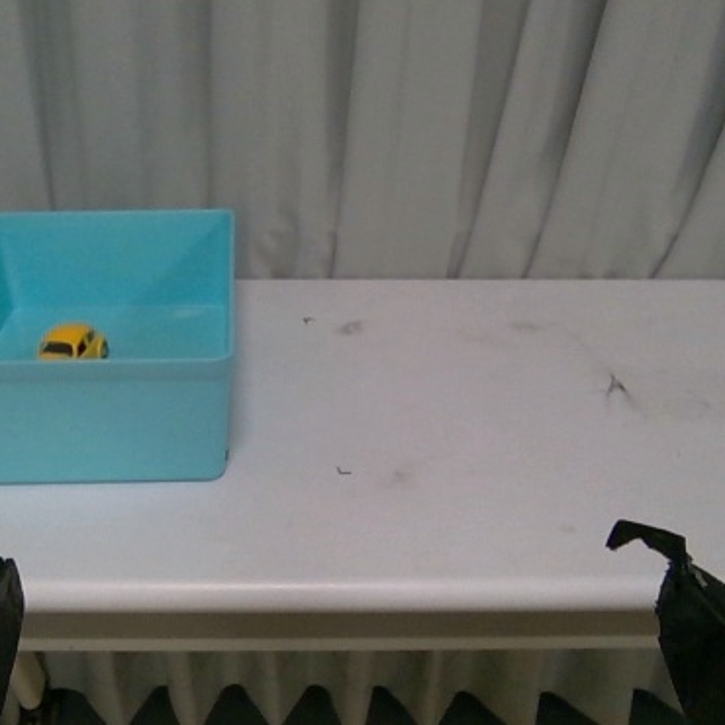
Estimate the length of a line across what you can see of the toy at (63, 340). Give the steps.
Physical size ≈ 5.3 cm
Edge pixels: (39, 342), (104, 339)
Apparent size = √((104 − 39)² + (342 − 339)²) = 65 px
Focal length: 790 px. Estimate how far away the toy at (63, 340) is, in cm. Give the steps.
Depth = focal length × physical size ÷ apparent size = 790 × 5.3 ÷ 65 = 64.4 cm
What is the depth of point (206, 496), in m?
0.526
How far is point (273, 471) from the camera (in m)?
0.551
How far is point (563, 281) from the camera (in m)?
0.819
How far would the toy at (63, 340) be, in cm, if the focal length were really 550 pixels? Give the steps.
Depth = focal length × physical size ÷ apparent size = 550 × 5.3 ÷ 65 = 44.8 cm
